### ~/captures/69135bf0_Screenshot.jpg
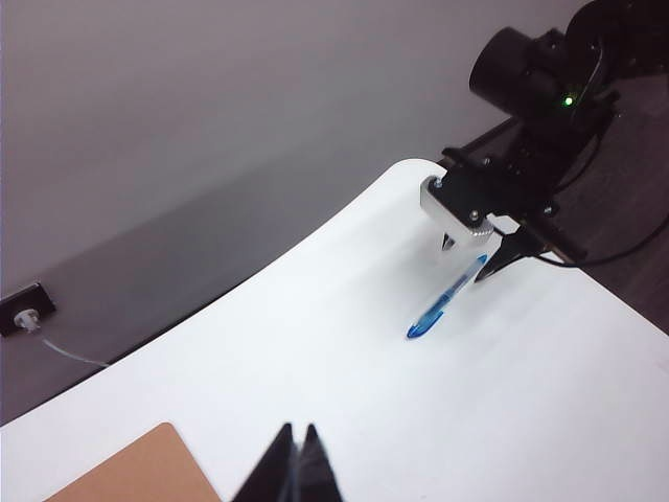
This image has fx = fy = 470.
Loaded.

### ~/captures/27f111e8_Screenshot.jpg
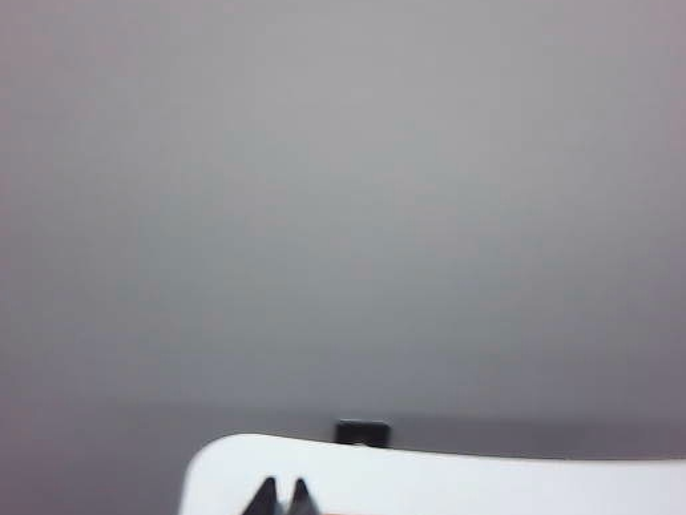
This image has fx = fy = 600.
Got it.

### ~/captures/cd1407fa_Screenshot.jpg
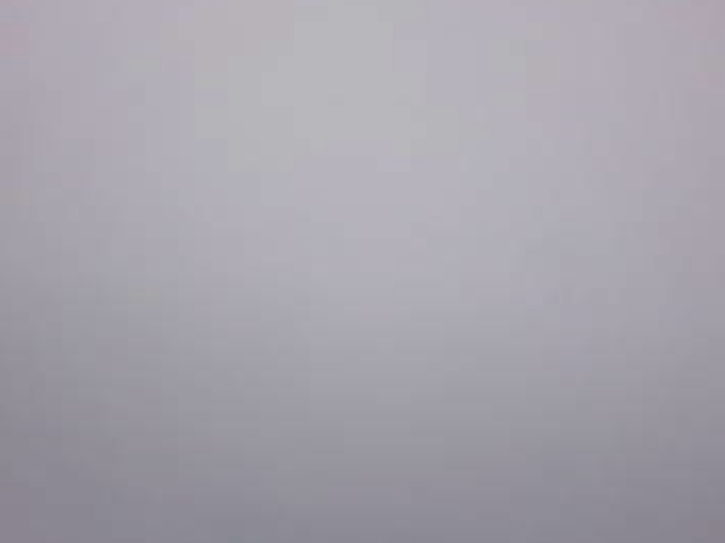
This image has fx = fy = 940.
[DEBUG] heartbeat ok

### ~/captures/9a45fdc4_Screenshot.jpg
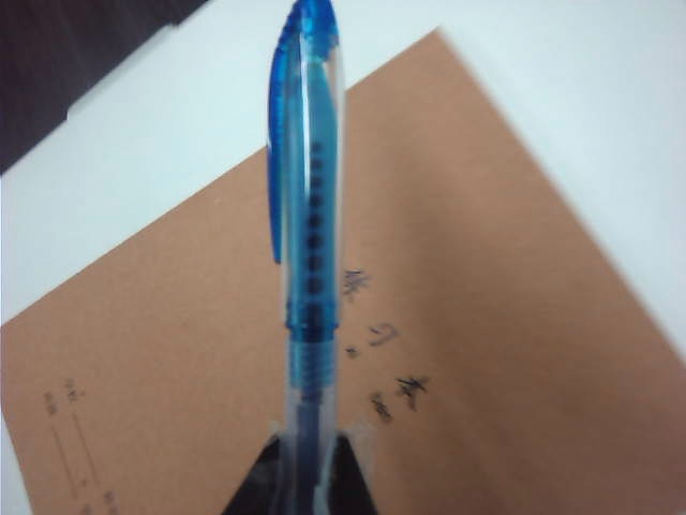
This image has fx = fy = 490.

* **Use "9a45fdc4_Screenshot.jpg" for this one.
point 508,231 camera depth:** 0.176 meters.
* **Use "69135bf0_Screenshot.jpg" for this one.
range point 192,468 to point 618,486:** 0.365 meters.
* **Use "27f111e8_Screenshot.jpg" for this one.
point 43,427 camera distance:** 0.928 meters.
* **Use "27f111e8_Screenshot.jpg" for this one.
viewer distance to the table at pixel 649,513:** 0.492 meters.
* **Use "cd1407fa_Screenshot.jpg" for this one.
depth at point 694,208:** 0.715 meters.
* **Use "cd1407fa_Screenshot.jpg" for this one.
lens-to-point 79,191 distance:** 0.938 meters.
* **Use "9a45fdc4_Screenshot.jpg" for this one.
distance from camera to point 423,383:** 0.175 meters.
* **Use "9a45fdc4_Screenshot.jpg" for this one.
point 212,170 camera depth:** 0.219 meters.
